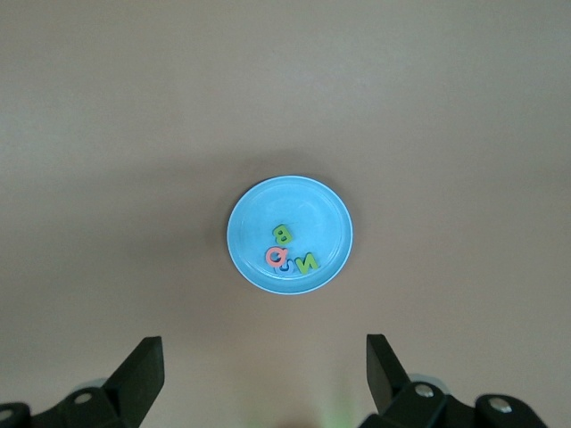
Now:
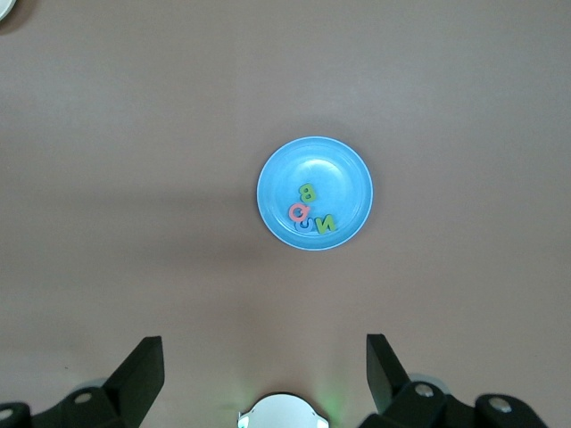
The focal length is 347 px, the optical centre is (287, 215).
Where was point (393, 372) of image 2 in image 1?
on the gripper
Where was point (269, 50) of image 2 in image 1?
[215, 87]
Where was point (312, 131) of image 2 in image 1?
[277, 168]
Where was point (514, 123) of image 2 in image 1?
[491, 129]
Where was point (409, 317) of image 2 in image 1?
[408, 341]
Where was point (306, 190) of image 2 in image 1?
[280, 232]
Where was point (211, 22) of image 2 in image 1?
[143, 65]
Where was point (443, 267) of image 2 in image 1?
[437, 286]
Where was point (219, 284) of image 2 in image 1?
[204, 341]
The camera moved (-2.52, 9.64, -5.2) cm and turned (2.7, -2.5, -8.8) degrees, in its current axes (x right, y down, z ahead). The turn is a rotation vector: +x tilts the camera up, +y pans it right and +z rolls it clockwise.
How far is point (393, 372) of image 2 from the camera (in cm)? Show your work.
In image 1: it moves with the camera, so can't triangulate
Depth ≈ 11.5 cm
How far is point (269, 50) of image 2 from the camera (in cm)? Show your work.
In image 1: (215, 87)
Lens distortion: small
With the camera's turn undone = (215, 87) rotated by (-2.7, 2.5, 8.8) degrees = (250, 98)
Shift in y = 98 − 50 = 48 px
Pixels from centre = 98 − 215 = -117 px
Depth = (focal length × move down − pixels from centre × move ahead) ÷ shift = (347 × 9.64 − (-117) × (-5.2)) ÷ 48 = (3345.08 − 608.4) ÷ 48 = 2736.68 ÷ 48 = 57.0 cm
